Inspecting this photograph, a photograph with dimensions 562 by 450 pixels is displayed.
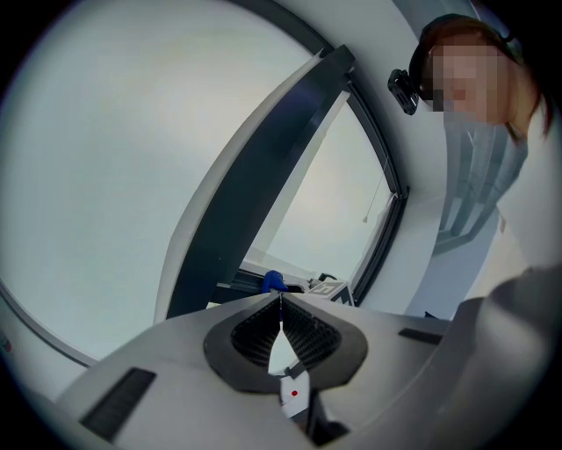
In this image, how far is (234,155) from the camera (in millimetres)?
199

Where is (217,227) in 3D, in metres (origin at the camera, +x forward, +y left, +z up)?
(0.209, 0.104, -0.002)

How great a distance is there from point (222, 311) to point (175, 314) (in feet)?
0.825

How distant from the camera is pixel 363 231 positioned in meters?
0.663

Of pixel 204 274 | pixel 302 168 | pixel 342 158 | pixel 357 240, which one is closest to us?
pixel 204 274

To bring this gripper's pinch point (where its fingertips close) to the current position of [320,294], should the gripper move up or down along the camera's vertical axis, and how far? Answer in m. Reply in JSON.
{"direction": "down", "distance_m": 0.060}

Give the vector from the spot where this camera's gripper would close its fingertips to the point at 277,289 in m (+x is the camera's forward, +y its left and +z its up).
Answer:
(0.197, 0.013, -0.103)

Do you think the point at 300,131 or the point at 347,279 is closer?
the point at 300,131

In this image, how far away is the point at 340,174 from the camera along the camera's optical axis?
18.33 inches

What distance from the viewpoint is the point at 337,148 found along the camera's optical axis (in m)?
0.429

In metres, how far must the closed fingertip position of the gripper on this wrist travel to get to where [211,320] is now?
0.068

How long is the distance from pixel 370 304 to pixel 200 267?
0.912 m

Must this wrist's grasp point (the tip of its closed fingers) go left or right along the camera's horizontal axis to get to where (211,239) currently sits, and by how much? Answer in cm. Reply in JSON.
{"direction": "left", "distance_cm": 12.3}

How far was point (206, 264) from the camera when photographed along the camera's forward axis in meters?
0.214

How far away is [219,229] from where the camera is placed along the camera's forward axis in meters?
0.212

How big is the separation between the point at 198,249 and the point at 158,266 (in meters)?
0.156

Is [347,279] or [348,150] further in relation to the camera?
[347,279]

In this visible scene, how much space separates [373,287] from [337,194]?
64.8 centimetres

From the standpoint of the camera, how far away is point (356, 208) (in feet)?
1.865

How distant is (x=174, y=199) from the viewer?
0.226 m

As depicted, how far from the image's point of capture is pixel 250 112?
24.5cm

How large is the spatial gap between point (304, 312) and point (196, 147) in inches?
12.56

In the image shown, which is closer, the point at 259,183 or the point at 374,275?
the point at 259,183

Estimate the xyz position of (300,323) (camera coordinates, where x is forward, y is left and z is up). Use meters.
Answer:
(0.079, -0.014, -0.067)

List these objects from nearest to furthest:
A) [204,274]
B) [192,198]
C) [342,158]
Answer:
1. [204,274]
2. [192,198]
3. [342,158]

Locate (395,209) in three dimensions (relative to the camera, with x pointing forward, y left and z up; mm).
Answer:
(706, -760, 109)

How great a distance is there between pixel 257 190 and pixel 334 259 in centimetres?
50.7
